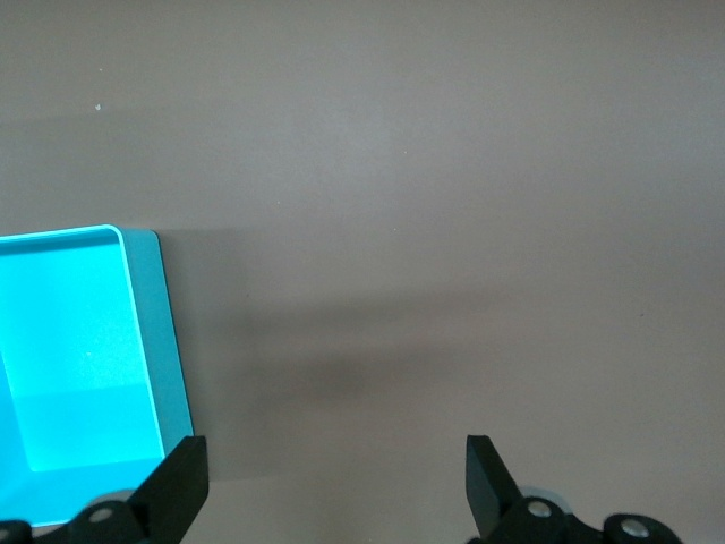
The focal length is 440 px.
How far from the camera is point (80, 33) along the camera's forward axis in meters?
0.48

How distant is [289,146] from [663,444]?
628 mm

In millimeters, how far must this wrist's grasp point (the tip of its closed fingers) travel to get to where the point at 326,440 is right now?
440

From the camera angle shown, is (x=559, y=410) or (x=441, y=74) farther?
(x=559, y=410)

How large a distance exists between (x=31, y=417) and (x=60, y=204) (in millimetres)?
275

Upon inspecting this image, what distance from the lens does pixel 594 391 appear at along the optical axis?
57.6 centimetres

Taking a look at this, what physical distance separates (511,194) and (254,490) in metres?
0.51

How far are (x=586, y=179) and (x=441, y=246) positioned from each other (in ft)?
0.63

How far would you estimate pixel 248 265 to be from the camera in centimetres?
53.3

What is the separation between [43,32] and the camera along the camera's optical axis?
0.48 m

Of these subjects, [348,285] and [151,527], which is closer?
[151,527]

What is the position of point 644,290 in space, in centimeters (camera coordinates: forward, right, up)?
(55.4, 35.4, -1.8)

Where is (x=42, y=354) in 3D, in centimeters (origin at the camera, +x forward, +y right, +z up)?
(54.1, -40.2, -9.6)

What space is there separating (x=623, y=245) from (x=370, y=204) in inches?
12.57

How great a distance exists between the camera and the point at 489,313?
0.55 meters

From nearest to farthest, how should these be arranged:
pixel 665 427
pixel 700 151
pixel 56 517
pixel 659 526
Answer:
pixel 659 526 → pixel 56 517 → pixel 700 151 → pixel 665 427

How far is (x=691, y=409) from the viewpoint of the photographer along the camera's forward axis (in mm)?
584

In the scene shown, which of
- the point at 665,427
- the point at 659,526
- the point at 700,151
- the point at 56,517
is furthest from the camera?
the point at 665,427

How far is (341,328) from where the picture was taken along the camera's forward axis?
550 mm

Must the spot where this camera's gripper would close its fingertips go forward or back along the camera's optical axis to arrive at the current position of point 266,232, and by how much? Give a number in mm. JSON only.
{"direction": "forward", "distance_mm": 362}

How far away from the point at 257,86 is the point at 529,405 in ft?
1.71

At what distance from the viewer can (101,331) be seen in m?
0.54

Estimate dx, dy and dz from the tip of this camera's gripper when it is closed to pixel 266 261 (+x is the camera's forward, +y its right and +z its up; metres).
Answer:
(0.368, -0.110, 0.081)

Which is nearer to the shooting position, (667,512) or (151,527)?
(151,527)

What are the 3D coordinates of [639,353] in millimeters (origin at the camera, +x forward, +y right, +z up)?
(569, 357, -99)

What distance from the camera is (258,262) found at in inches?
20.95

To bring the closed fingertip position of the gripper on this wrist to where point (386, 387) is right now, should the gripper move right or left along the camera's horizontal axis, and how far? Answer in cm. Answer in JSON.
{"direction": "right", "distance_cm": 3.7}
